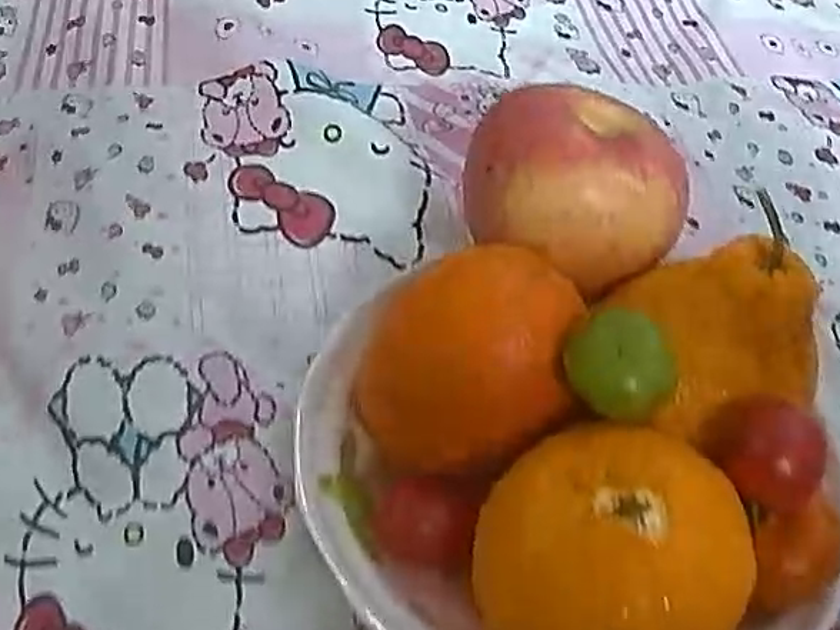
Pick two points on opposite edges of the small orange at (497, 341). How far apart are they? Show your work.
True size ~ 7.9 cm
Edges: (368, 428), (576, 290)
Size in pixels = sqrt((576 - 368)**2 + (428 - 290)**2) = 250 px
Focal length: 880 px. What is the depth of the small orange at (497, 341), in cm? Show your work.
Distance = focal length * true size / size in pixels = 880 * 7.9 / 250 = 27.8 cm
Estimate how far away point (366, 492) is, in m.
0.286
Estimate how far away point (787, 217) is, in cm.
43.4
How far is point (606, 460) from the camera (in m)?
0.241
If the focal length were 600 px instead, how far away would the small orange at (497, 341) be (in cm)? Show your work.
Distance = focal length * true size / size in pixels = 600 * 7.9 / 250 = 19.0 cm
